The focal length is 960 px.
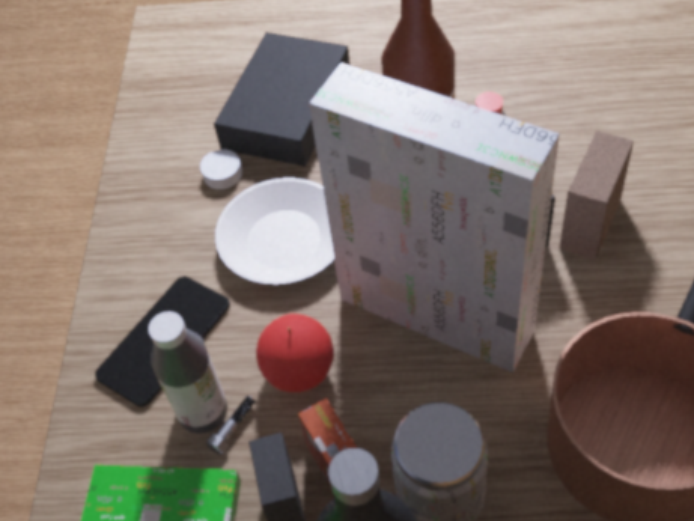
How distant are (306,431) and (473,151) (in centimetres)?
30.6

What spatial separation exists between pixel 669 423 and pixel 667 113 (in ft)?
1.36

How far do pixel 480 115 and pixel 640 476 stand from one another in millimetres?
371

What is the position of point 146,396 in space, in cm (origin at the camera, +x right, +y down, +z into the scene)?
(-20.2, 13.7, 97.5)

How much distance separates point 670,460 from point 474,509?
194 millimetres

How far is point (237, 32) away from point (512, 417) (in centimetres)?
66.9

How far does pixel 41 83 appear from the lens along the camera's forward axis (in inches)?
103.19

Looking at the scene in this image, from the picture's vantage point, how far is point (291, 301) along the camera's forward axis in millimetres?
1038

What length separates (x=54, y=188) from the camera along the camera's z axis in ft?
7.83

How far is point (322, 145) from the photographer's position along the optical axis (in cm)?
83.4

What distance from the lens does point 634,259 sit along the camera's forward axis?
103.2 centimetres

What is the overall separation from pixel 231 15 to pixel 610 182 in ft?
2.01

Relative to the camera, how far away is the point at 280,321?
37.17 inches

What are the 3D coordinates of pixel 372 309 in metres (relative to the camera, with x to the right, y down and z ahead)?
(0.027, 0.051, 1.014)

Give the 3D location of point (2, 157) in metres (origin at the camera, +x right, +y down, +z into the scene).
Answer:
(-0.884, -0.264, 2.467)

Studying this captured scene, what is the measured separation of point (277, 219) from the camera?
1102 millimetres

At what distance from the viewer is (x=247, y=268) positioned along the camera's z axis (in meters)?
1.05

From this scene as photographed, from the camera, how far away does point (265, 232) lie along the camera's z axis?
3.581 ft
